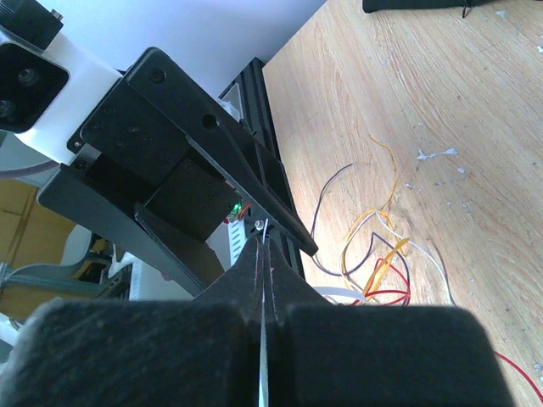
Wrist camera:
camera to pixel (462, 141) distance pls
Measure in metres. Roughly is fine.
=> Close to 0.32 m.
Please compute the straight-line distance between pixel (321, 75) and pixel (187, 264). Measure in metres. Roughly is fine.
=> Around 0.45 m, point to point.
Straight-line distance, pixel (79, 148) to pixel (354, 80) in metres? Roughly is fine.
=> Roughly 0.39 m in a straight line.
